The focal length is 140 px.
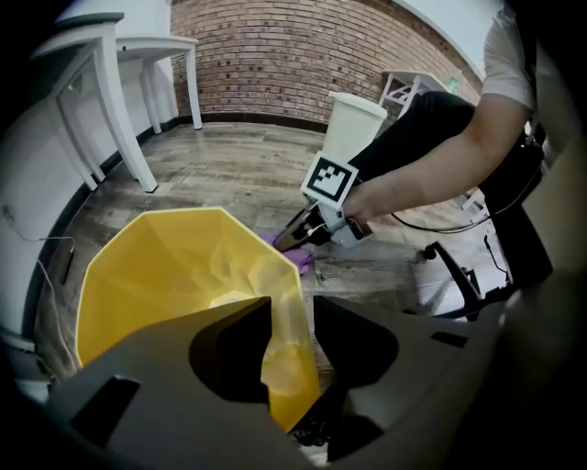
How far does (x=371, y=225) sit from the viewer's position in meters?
0.561

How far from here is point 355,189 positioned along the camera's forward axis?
0.213m

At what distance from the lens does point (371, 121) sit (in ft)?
1.812

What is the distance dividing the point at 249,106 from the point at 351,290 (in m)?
1.550

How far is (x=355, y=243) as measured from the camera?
23.5 centimetres

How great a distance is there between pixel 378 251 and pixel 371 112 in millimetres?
667

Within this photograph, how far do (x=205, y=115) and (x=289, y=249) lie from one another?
63.52 inches

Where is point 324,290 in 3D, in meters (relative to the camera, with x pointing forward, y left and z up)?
(0.378, -0.089, -0.173)

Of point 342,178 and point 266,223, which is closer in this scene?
point 342,178

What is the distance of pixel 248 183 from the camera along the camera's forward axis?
22.96 inches

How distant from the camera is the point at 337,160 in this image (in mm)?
179

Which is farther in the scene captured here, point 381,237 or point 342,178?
point 381,237

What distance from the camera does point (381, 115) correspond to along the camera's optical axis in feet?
1.625

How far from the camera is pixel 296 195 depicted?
58.7 cm

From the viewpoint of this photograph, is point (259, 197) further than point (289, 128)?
No

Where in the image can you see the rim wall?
(286, 349)

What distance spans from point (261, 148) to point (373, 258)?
0.873 metres

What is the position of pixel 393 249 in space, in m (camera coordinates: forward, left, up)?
(0.506, -0.423, -0.076)
